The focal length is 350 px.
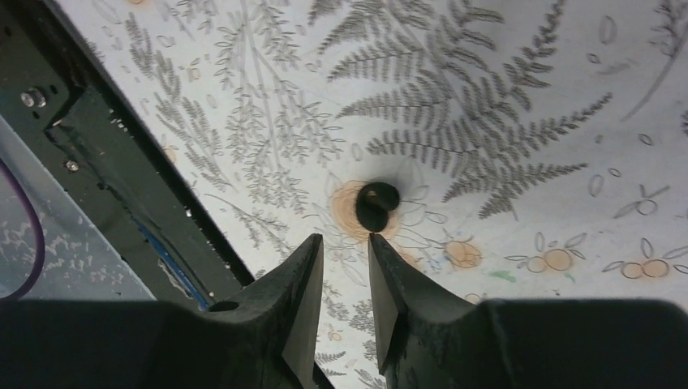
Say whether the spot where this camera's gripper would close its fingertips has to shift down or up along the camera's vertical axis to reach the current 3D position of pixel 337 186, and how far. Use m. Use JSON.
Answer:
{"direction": "up", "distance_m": 0.025}

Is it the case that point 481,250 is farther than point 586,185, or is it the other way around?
point 481,250

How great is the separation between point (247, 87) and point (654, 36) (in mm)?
170

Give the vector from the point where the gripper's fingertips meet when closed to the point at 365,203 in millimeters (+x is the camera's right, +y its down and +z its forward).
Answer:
(10, -16, 36)

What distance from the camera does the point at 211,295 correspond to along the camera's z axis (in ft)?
0.98

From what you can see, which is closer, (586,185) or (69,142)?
(586,185)

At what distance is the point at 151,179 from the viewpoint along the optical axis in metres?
0.25

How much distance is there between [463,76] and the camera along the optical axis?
5.65 inches

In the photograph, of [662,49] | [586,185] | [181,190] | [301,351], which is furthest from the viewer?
[181,190]

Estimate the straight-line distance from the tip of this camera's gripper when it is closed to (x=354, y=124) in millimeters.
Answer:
59

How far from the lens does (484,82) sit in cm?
14.2

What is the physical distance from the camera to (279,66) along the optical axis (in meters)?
0.17

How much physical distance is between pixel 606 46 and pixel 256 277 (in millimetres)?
240

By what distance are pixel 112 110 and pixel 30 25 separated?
0.214ft

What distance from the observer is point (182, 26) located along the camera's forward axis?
182 millimetres

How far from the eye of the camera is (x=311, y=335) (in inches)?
4.29

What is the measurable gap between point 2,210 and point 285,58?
1.327ft

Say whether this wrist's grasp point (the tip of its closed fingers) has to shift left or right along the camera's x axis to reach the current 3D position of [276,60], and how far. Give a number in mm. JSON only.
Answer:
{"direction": "left", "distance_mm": 34}

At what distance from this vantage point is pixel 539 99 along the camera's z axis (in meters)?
0.14

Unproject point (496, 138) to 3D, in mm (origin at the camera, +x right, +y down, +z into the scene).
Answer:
(64, -26, 151)

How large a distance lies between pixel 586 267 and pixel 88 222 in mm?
377

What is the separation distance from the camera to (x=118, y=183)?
26.7 centimetres

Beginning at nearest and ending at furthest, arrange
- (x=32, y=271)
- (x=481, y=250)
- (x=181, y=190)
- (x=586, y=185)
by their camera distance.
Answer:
(x=586, y=185)
(x=481, y=250)
(x=181, y=190)
(x=32, y=271)

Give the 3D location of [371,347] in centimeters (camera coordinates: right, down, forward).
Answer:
(1.7, 10.7, 25.2)

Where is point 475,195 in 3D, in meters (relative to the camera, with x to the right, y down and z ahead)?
(0.061, -0.001, 0.166)

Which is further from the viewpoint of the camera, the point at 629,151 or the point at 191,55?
the point at 191,55

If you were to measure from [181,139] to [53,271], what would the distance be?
12.56 inches
